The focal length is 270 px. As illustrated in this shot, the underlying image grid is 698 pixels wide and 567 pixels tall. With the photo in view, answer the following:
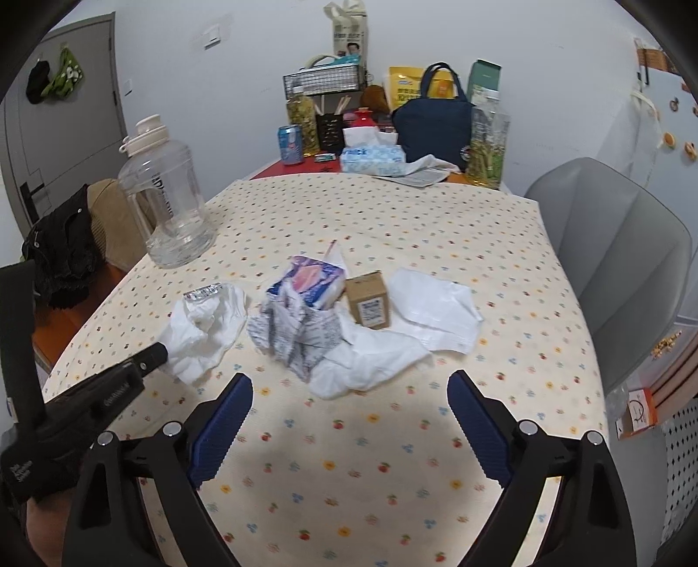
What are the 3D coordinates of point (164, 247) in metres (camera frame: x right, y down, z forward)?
(-0.270, -0.075, 0.321)

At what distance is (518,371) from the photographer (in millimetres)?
196

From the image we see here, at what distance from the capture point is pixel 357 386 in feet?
0.59

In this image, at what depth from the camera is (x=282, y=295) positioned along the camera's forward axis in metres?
0.18

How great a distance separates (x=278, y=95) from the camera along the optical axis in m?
0.78

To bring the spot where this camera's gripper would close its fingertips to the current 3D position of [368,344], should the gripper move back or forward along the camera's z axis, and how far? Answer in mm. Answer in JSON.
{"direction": "forward", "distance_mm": 63}

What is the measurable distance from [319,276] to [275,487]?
0.18 meters

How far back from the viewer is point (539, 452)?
54 millimetres

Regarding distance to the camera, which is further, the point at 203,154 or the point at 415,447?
the point at 203,154

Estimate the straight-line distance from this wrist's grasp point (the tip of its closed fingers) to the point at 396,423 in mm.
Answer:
80

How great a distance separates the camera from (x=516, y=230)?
0.37 m

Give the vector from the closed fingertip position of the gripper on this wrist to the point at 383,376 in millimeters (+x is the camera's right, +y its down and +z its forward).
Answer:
(23, 18, 52)

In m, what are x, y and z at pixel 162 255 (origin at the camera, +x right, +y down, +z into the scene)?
(-0.277, -0.065, 0.326)

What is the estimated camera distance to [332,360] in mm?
204

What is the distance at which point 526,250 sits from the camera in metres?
0.33

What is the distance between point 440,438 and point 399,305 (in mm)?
122

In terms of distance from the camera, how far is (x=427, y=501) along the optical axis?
0.13 meters

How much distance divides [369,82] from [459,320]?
2.972ft

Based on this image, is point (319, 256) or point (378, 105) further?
point (378, 105)

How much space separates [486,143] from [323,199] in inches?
14.37

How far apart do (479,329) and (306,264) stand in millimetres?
185

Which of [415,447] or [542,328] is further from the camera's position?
[542,328]

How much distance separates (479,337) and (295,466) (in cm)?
19.0

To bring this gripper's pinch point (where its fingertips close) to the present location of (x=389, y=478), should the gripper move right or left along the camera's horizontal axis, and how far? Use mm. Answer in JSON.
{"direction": "right", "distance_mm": 26}

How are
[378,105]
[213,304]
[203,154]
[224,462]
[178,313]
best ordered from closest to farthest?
[224,462], [178,313], [213,304], [378,105], [203,154]

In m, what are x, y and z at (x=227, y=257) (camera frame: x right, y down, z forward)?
(-0.166, -0.056, 0.340)

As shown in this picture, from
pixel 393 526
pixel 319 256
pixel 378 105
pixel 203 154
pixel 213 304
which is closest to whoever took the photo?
pixel 393 526
